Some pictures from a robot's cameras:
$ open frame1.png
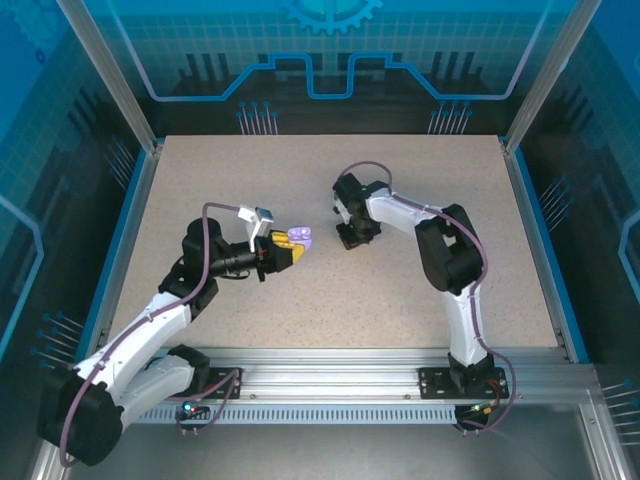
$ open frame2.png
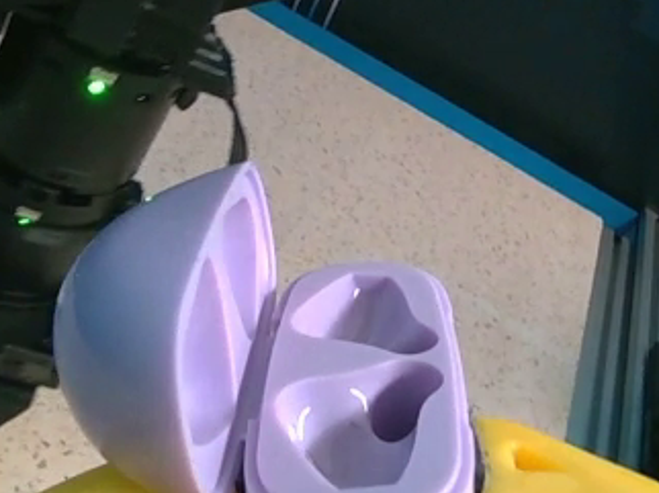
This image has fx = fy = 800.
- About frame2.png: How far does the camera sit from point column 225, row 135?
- about 584 millimetres
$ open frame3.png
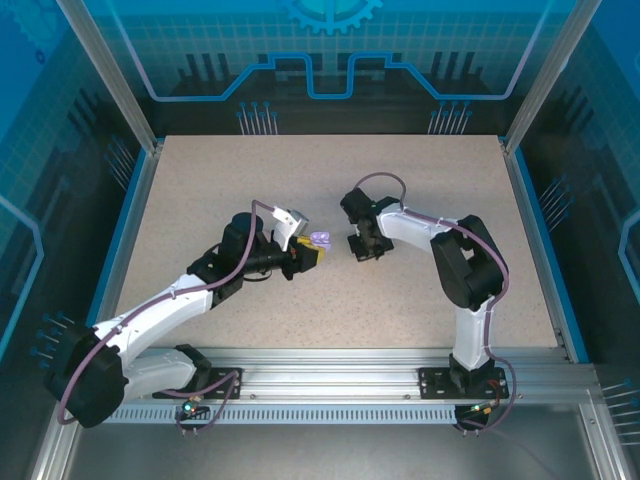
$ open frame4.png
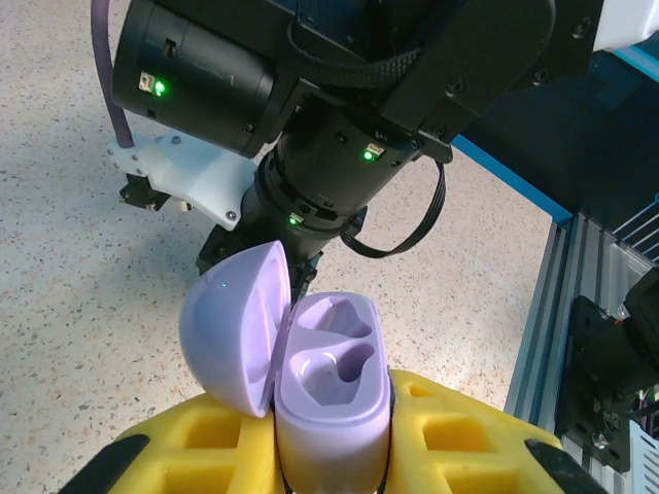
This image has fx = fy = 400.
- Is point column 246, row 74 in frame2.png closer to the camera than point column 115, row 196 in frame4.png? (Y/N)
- N
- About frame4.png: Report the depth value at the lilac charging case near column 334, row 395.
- about 72 millimetres
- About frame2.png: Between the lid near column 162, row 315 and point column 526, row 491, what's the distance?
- about 35 millimetres
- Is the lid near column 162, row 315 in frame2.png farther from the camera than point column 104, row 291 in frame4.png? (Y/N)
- N
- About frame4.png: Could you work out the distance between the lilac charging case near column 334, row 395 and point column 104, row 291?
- about 273 millimetres
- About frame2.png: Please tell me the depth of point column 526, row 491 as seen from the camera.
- about 71 millimetres
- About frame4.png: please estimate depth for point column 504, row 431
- about 62 millimetres
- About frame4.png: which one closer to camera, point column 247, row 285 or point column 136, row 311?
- point column 247, row 285
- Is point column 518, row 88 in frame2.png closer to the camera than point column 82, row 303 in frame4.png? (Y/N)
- N
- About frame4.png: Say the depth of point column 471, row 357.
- about 379 millimetres
